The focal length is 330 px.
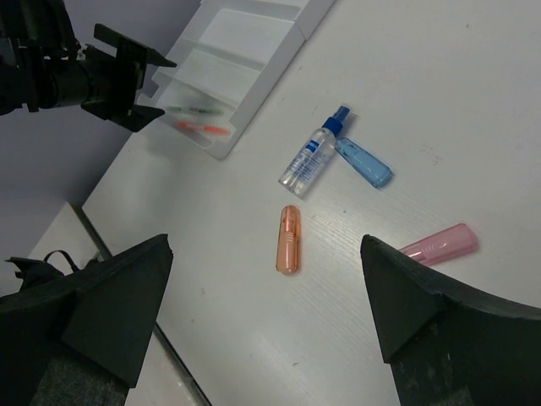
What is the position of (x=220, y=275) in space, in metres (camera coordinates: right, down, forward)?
(-0.078, 0.101, 0.449)

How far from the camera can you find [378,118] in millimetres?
411

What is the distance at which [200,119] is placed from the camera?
1.900 ft

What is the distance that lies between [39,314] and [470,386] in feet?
0.297

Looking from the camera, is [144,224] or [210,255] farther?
[144,224]

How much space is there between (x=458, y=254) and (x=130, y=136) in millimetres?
633

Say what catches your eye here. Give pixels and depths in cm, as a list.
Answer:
- blue cap (333,126): 41.5 cm
- tray (254,42): 57.9 cm

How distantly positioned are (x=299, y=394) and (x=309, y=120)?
1.108 ft

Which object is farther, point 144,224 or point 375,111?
point 144,224

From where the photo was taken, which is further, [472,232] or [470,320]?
[472,232]

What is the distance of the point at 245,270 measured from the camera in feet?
1.417

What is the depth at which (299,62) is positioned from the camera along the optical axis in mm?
514

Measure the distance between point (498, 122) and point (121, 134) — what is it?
27.01 inches

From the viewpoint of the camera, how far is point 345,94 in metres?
0.450

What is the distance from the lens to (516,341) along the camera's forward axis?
0.051m

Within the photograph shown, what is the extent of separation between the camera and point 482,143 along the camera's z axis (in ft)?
1.120

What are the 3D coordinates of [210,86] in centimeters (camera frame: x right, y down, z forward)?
(-12.3, -20.6, 59.8)

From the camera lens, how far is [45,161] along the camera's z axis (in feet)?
2.108
